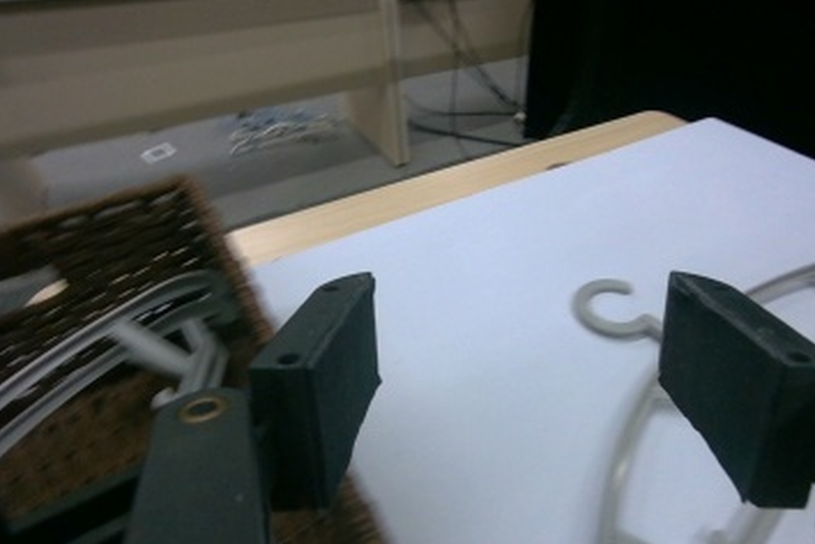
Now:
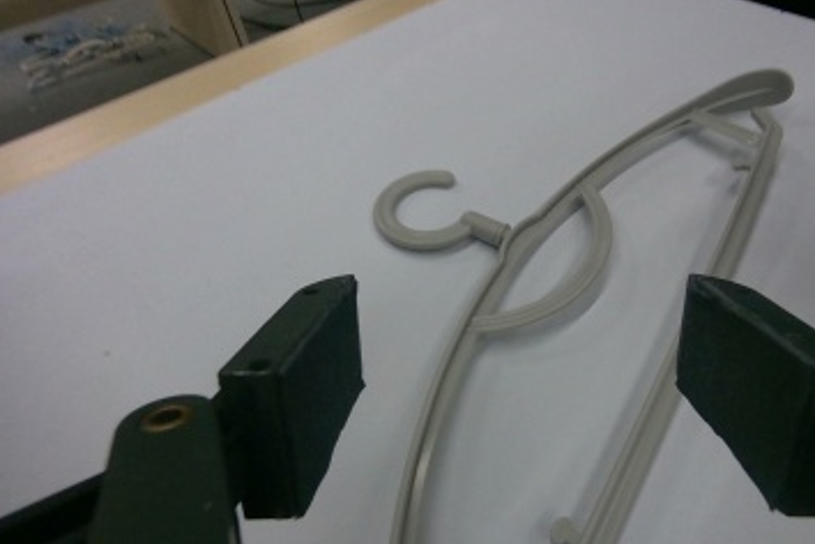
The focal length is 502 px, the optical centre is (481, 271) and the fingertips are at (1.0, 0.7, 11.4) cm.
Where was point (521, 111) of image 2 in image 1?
[683, 247]
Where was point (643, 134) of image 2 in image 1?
[780, 280]
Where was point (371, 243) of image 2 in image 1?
[570, 324]
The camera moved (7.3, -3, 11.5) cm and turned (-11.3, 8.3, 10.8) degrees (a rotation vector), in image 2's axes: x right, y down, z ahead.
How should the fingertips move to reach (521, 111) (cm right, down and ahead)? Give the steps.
Same point in image 1: (683, 247)
Lens distortion: small
Without the rotation = (683, 247) rotated by (11.3, -8.3, -10.8) degrees = (591, 118)
Parallax in x = 591 - 521 = 70 px
Pixels from centre = 591 - 481 = 110 px
Depth = (focal length * move right - pixels from centre * move ahead) / parallax = (502 * 7.3 - 110 * 11.5) / 70 = (3664.6 - 1265) / 70 = 2399.6 / 70 = 34.3 cm
Right of the camera = (x - centre x) * depth / focal length = (521 - 481) * 34.3 / 502 = 2.7 cm
Down from the camera = (y - centre y) * depth / focal length = (111 - 271) * 34.3 / 502 = -10.9 cm
From the fingertips = (right, down, depth) - fingertips = (2.7, -10.9, 34.3) - (1.0, 0.7, 11.4) = (1.7, -11.6, 22.9) cm
If I closed now, would that point be between the fingertips? no
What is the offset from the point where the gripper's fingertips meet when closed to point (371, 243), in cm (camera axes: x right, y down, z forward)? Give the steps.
Same point in image 1: (570, 324)
Lens distortion: small
Without the rotation = (570, 324) rotated by (11.3, -8.3, -10.8) degrees = (496, 214)
Parallax in x = 496 - 371 = 125 px
Pixels from centre = 496 - 481 = 15 px
Depth = (focal length * move right - pixels from centre * move ahead) / parallax = (502 * 7.3 - 15 * 11.5) / 125 = (3664.6 - 172.5) / 125 = 3492.1 / 125 = 27.9 cm
Right of the camera = (x - centre x) * depth / focal length = (371 - 481) * 27.9 / 502 = -6.1 cm
Down from the camera = (y - centre y) * depth / focal length = (243 - 271) * 27.9 / 502 = -1.6 cm
From the fingertips = (right, down, depth) - fingertips = (-6.1, -1.6, 27.9) - (1.0, 0.7, 11.4) = (-7.1, -2.3, 16.5) cm
If I closed now, would that point be between the fingertips? no
